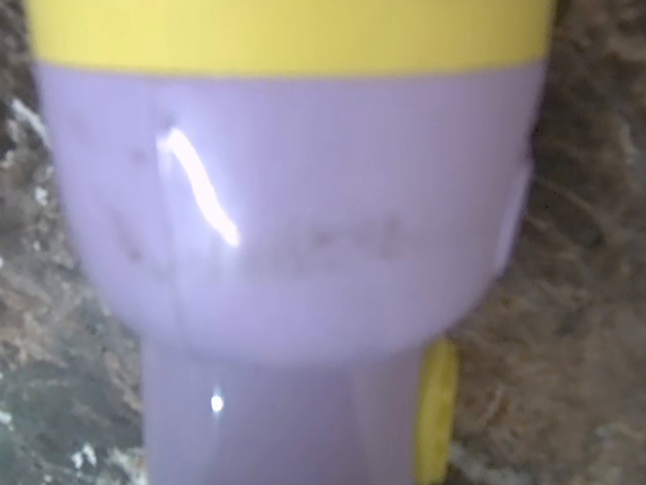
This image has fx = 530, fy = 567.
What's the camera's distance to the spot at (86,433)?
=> 9.9 cm
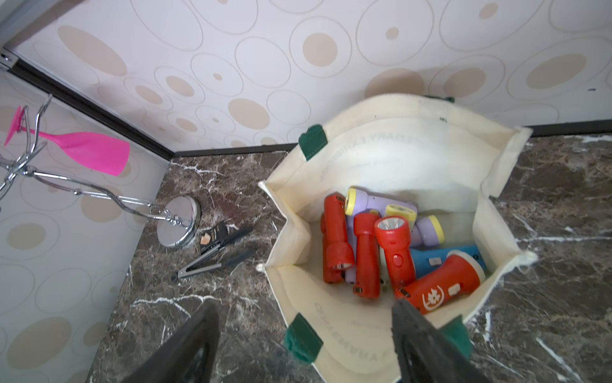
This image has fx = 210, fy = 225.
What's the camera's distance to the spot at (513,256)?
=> 16.6 cm
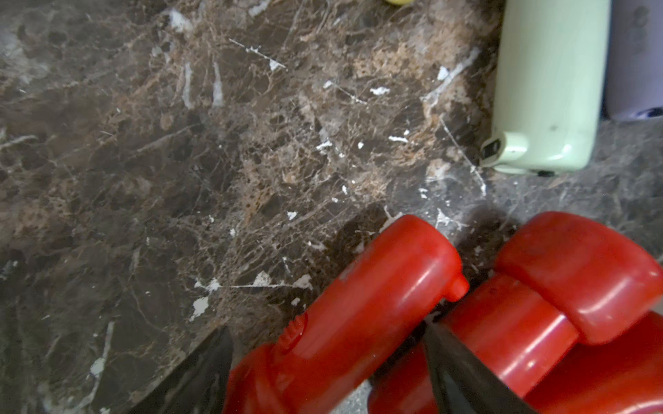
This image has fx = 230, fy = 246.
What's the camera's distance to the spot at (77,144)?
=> 12.9 cm
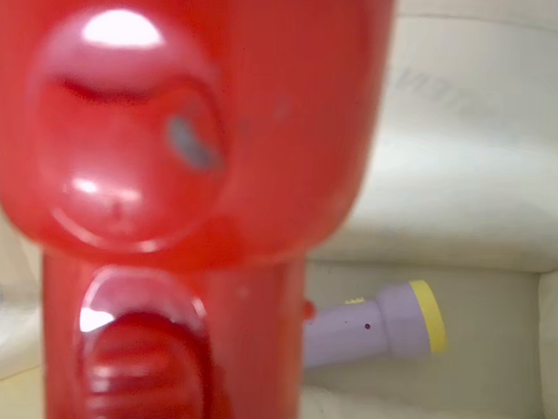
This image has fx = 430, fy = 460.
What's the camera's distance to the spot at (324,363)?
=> 31.2 cm
